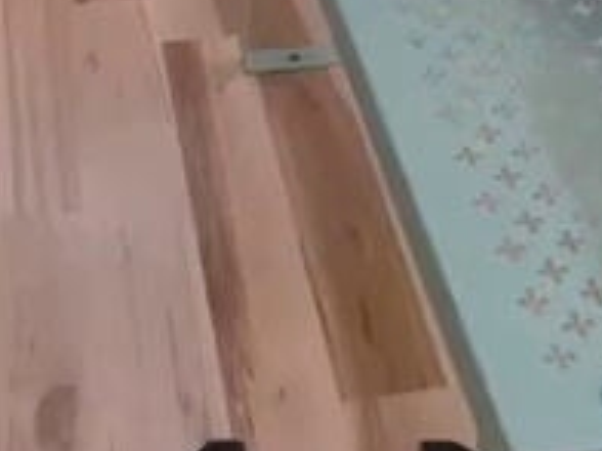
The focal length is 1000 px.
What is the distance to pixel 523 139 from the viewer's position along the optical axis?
27.1 cm

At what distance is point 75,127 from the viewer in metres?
0.482

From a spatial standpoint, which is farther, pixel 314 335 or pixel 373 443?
pixel 314 335

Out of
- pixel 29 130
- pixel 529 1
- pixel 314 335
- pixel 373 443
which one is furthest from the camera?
pixel 29 130

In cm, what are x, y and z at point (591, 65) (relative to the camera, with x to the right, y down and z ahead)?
(8.3, -4.5, 29.4)

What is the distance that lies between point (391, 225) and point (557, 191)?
0.644 feet

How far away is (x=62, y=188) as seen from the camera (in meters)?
0.455

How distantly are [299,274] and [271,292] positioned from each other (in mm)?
16

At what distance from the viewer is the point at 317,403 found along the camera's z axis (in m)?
0.387

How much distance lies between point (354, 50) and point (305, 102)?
0.213m

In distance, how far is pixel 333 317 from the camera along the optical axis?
0.417m

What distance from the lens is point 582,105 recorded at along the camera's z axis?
28.2 cm

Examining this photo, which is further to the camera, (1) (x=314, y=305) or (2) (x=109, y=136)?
(2) (x=109, y=136)

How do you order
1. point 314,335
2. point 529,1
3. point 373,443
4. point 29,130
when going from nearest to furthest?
point 529,1, point 373,443, point 314,335, point 29,130

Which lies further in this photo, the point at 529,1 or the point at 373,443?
the point at 373,443

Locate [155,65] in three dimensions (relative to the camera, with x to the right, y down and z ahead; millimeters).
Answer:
(-76, -81, 517)

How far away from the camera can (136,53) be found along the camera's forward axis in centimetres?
52.2

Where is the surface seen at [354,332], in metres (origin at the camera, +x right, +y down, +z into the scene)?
(0.022, 0.045, 0.411)

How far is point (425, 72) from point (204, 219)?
18.4 centimetres

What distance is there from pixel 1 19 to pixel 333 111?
0.188 m

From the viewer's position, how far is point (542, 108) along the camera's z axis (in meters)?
0.280

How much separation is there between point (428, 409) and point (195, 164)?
16.4 cm

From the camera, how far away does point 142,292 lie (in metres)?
0.419
